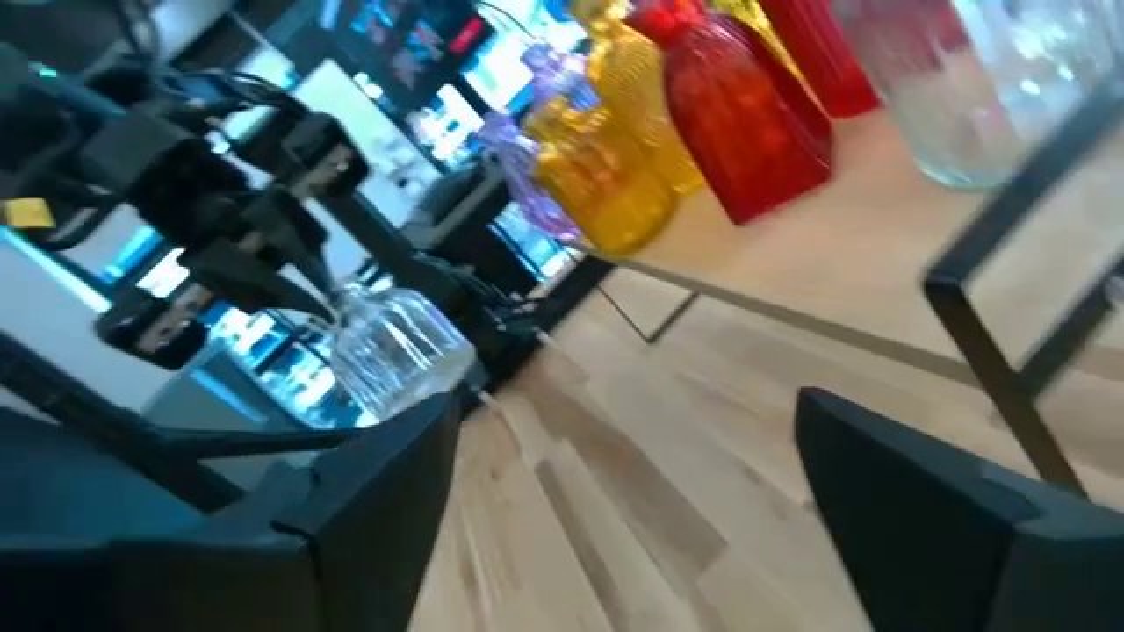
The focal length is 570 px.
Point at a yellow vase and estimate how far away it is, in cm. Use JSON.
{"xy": [594, 176], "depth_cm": 33.0}
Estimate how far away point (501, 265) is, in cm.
114.0
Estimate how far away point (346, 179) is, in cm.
38.8
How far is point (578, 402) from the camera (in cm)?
57.7
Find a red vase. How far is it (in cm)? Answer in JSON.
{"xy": [750, 123], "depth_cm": 25.0}
